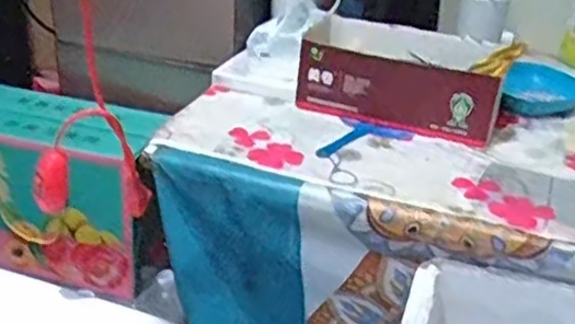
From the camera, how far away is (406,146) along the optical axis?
897 mm

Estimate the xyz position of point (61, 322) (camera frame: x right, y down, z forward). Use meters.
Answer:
(-0.190, 0.135, 0.612)

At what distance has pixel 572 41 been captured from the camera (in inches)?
46.13

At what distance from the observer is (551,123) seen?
96.9 centimetres

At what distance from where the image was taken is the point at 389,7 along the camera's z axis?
3.818 ft

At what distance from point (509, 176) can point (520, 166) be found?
0.090ft

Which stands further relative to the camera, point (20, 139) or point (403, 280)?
point (20, 139)

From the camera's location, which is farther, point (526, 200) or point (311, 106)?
point (311, 106)

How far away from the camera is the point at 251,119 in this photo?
953 millimetres

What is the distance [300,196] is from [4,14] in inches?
24.51

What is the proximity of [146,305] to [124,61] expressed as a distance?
366mm

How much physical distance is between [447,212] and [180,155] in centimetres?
30.3

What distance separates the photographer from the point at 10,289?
64.3cm

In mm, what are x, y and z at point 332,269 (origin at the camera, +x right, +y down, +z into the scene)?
(52, 126, 862)

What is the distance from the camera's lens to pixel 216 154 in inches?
33.43

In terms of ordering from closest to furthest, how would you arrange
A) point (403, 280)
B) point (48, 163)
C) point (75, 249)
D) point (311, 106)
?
point (48, 163) < point (403, 280) < point (311, 106) < point (75, 249)

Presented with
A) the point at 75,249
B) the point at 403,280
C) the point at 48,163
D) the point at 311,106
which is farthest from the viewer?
the point at 75,249

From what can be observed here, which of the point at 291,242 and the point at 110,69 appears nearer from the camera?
the point at 291,242

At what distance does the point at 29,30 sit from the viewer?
3.822 ft

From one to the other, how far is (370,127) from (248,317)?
289mm

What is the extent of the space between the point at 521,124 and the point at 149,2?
53.0cm

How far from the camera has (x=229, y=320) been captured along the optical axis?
94.5 centimetres

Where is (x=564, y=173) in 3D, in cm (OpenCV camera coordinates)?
(31.6, 1.3, 85.4)
